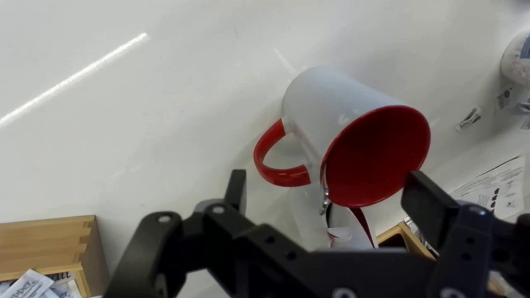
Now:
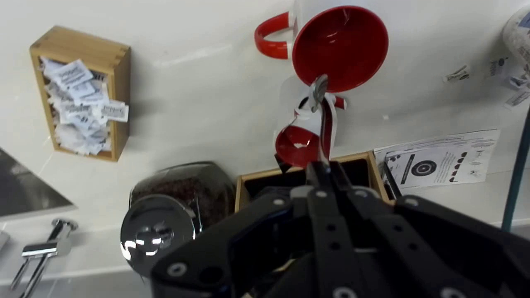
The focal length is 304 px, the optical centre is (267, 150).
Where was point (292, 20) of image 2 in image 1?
[288, 126]
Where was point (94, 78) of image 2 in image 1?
[56, 280]
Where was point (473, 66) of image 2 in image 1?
[482, 107]
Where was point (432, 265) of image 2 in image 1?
on the gripper
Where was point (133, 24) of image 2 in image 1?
[93, 189]
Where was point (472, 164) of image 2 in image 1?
[506, 197]
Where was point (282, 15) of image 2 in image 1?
[276, 124]
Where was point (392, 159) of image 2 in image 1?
hidden
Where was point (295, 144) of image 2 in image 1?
hidden
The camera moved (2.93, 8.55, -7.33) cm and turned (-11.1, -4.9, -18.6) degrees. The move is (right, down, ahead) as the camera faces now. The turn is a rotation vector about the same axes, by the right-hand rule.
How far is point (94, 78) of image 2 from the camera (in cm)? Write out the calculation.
Match in image 1: (56, 280)
Lens distortion: small
Without the rotation = (56, 280) rotated by (11.1, 4.9, 18.6) degrees = (81, 149)
Shift in y = 149 - 78 = 71 px
Pixels from centre = 149 - 150 = -1 px
Depth = (focal length * move down - pixels from centre * move ahead) / shift = (304 * 8.55 - (-1) * (-7.33)) / 71 = (2599.2 - 7.33) / 71 = 2591.87 / 71 = 36.5 cm
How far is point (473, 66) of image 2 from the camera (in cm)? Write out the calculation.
Match in image 1: (482, 107)
Lens distortion: small
Without the rotation = (482, 107) rotated by (11.1, 4.9, 18.6) degrees = (542, 124)
Shift in x = 542 - 473 = 69 px
Pixels from centre = 542 - 267 = 275 px
Depth = (focal length * move right - pixels from centre * move ahead) / shift = (304 * 2.93 - 275 * (-7.33)) / 69 = (890.72 - (-2015.75)) / 69 = 2906.47 / 69 = 42.1 cm
